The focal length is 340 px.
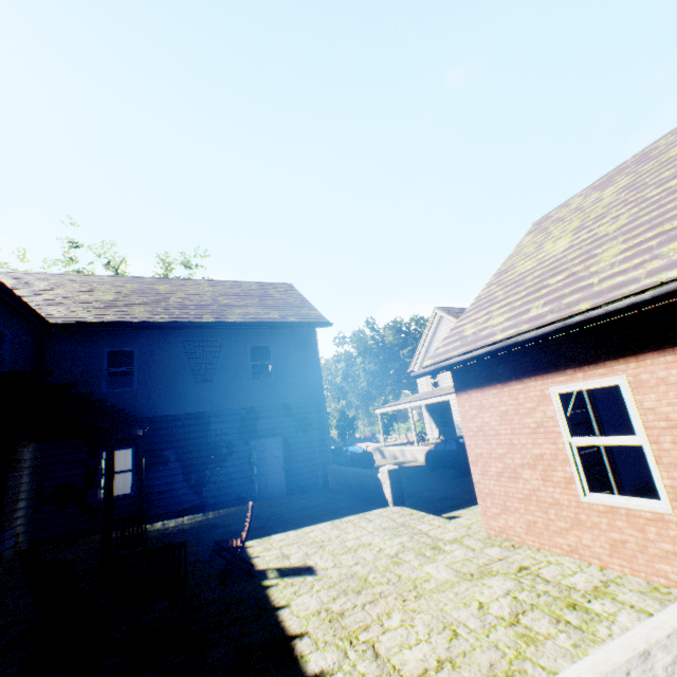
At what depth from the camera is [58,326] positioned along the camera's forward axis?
11.5m

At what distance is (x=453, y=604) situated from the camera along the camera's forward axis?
4109mm

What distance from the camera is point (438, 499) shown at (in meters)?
11.4

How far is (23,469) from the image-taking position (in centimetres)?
1030

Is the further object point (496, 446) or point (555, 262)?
point (555, 262)

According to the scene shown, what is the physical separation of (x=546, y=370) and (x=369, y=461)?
53.9 ft

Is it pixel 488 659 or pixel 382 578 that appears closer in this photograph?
pixel 488 659

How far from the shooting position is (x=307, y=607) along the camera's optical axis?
14.8 feet

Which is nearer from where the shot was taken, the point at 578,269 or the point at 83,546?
the point at 578,269

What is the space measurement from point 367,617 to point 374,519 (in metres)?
4.23

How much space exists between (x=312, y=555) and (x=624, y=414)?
8.35 meters

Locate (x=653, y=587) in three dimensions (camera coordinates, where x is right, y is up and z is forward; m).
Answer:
(3.63, -2.88, 3.91)

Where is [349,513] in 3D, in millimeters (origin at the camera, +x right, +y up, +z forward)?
(298, -4699, 9086)

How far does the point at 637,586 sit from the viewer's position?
156 inches

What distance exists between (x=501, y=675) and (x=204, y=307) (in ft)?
48.8

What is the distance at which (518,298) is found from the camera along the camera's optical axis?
6.48 metres

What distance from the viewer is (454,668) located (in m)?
3.09

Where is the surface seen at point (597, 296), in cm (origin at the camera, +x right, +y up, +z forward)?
(338, 55, 442)

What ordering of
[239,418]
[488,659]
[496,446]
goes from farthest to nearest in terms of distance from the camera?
[239,418] > [496,446] > [488,659]

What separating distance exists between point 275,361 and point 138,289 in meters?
7.89

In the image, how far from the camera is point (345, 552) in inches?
248

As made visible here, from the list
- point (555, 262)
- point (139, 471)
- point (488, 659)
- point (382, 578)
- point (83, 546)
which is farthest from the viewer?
point (139, 471)

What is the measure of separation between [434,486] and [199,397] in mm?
9901
